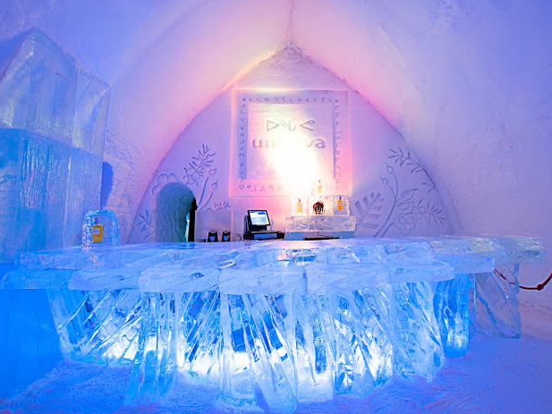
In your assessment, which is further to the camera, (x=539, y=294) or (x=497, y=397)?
(x=539, y=294)

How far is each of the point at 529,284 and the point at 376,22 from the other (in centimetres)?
307

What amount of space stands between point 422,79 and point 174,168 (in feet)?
10.5

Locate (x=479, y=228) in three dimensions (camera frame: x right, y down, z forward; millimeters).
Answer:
(2399, 249, 4022)

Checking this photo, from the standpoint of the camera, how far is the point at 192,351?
171 cm

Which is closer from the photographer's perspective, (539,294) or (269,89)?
(539,294)

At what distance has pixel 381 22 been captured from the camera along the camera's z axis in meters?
3.49

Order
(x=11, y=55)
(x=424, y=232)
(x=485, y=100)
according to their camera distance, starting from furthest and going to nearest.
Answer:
(x=424, y=232) → (x=485, y=100) → (x=11, y=55)

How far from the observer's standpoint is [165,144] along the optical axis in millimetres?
4339

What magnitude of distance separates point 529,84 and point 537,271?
1.75 metres

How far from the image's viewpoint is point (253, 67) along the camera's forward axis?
4663 millimetres

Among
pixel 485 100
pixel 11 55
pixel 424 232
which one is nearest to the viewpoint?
pixel 11 55

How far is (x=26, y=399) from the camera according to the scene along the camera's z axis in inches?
61.8

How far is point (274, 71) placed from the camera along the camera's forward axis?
4691 mm

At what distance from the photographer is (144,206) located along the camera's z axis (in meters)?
4.46

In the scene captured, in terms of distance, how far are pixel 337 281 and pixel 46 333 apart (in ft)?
5.18

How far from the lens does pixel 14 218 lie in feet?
5.54

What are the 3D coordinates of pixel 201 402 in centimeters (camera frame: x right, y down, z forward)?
(-34, 90, 155)

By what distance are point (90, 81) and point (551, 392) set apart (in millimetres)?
3268

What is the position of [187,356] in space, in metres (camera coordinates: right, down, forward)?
(-0.45, 0.76, 1.71)

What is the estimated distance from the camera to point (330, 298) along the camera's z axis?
5.54 ft

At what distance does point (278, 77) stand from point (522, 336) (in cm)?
394

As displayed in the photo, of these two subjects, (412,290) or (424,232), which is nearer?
(412,290)
